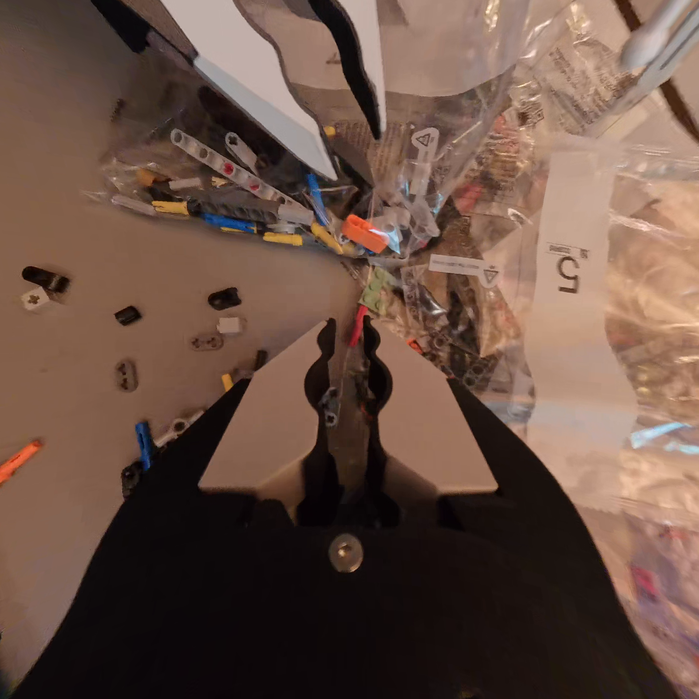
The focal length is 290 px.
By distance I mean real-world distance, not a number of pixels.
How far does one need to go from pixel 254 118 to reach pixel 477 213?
11.3 cm

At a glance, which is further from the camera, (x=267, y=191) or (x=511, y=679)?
(x=267, y=191)

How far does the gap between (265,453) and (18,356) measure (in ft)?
0.52

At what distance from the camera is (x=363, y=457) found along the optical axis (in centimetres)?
15.9

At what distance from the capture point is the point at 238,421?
7.9 cm

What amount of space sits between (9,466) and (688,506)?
302 mm

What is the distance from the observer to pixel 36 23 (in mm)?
160

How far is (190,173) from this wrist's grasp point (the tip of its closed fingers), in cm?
11.5

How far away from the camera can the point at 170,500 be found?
60mm

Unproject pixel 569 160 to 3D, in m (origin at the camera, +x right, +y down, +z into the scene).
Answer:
(0.120, -0.103, 0.160)

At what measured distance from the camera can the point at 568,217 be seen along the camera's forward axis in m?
0.16

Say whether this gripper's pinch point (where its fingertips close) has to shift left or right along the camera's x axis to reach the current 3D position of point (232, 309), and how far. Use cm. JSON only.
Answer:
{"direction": "left", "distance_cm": 6.4}

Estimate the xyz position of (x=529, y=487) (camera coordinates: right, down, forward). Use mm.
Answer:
(39, 30, 64)

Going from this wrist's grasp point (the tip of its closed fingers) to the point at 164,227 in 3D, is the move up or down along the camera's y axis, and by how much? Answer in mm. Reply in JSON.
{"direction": "up", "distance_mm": 51}

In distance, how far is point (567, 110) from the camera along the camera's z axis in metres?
0.18

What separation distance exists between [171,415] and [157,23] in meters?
0.15

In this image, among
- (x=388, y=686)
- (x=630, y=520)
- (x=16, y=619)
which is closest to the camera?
(x=388, y=686)

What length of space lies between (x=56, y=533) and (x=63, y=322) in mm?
99

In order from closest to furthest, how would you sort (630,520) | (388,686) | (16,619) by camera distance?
(388,686)
(16,619)
(630,520)

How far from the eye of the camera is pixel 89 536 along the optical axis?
13.7cm

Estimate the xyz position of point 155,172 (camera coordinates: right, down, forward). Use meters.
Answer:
(-0.100, -0.091, 0.151)

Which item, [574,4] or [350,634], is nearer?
[350,634]

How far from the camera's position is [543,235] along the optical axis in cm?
15.6

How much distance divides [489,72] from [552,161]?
0.06 meters

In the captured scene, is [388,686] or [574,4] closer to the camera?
[388,686]

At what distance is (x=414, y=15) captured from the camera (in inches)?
6.39

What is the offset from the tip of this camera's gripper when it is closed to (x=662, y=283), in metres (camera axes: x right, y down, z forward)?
(0.178, -0.023, 0.015)
